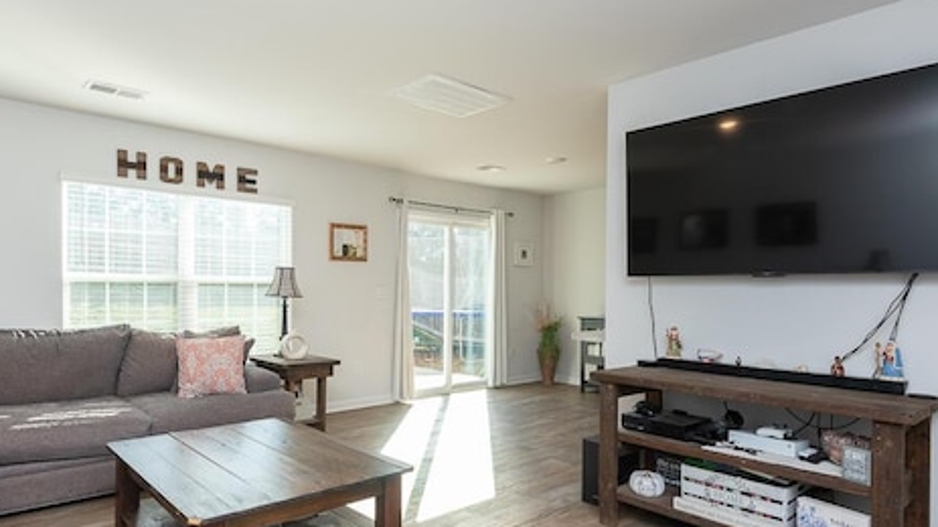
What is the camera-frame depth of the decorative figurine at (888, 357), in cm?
244.3
